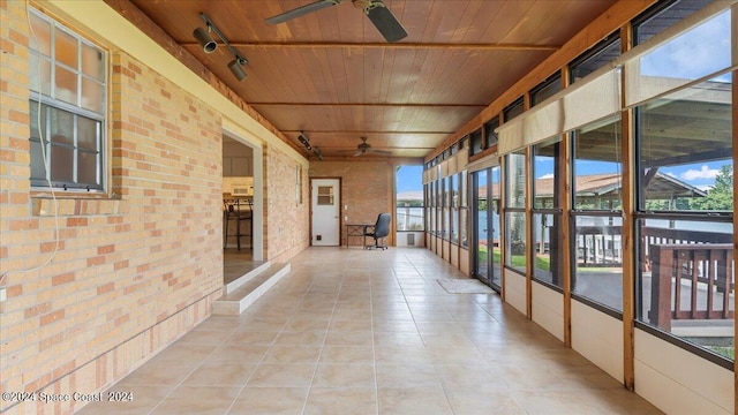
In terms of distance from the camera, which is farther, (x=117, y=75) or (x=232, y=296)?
(x=232, y=296)

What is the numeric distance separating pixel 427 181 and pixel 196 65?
22.4 ft

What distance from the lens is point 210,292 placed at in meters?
3.71

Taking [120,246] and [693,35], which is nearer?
[693,35]

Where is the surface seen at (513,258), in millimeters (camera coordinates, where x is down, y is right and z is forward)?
(622, 1755, 4246)

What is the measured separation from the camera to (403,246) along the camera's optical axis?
1024 cm

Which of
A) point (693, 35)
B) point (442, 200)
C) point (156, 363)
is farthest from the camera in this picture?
point (442, 200)

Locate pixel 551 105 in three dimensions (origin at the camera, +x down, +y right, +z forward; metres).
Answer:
(-0.89, 1.60, 3.07)

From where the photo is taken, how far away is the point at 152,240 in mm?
2709

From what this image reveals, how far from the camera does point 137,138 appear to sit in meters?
2.55

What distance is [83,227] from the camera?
6.70ft

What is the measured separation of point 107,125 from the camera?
7.76ft

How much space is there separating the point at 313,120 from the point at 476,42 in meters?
3.30

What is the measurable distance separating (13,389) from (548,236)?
3.90 metres

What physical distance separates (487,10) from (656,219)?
5.82 ft

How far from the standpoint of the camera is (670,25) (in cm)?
206

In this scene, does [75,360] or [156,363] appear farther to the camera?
[156,363]

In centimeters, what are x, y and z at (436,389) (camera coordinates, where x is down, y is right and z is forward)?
(120, 45, 232)

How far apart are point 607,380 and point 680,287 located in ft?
2.77

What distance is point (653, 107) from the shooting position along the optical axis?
214 centimetres

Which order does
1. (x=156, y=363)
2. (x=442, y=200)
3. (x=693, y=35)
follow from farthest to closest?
(x=442, y=200), (x=156, y=363), (x=693, y=35)

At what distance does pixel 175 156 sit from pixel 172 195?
1.16 feet

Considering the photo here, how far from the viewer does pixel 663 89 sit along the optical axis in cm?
195
